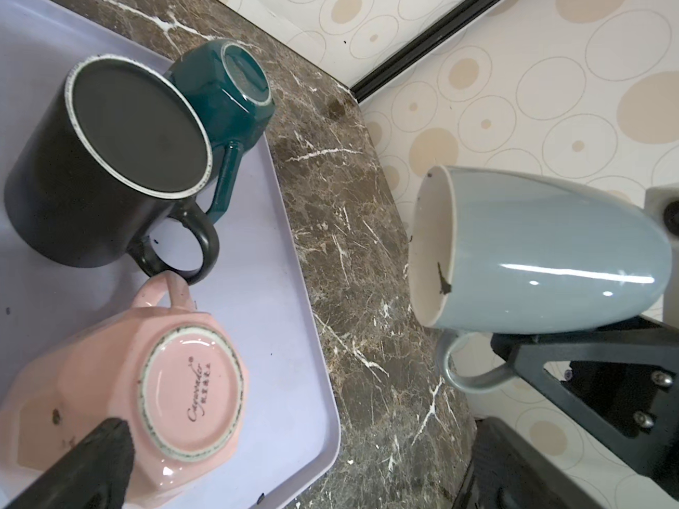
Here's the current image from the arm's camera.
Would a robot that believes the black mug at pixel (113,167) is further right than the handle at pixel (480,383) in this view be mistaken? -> Yes.
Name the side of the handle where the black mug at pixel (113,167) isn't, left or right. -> Right.
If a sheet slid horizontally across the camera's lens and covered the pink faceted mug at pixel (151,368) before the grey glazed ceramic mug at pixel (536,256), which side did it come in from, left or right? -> Left.
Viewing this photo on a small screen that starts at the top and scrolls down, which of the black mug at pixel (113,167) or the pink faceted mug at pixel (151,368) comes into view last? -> The pink faceted mug.
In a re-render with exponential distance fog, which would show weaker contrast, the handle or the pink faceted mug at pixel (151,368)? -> The handle.
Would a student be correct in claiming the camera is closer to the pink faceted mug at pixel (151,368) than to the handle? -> Yes.
